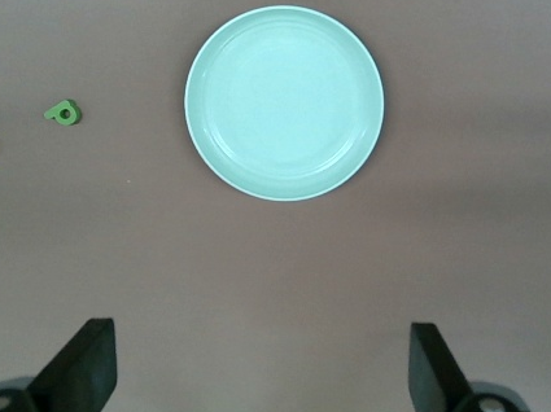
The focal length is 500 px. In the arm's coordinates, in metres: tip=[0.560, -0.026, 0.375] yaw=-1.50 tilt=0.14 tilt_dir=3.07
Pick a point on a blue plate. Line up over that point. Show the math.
Blue plate: at (284, 93)
Going straight down, the gripper lands at: (293, 117)
Offset right in the image ≈ -0.009 m
Offset up in the image ≈ 0.025 m
Image right, in the arm's axes = (cos(yaw), sin(yaw)) = (cos(-1.50), sin(-1.50)) = (0.071, -0.997)
Image up, in the arm's axes = (-sin(yaw), cos(yaw)) = (0.997, 0.071)
Move = offset right * image right + offset up * image up = -0.009 * (0.071, -0.997) + 0.025 * (0.997, 0.071) = (0.024, 0.011) m
Goal = tip + move = (0.560, -0.026) + (0.024, 0.011) = (0.584, -0.015) m
Length of the move = sqrt(0.024^2 + 0.011^2) = 0.026 m
Lined up before moving (within 0.02 m)? 0.026 >= 0.02, so no
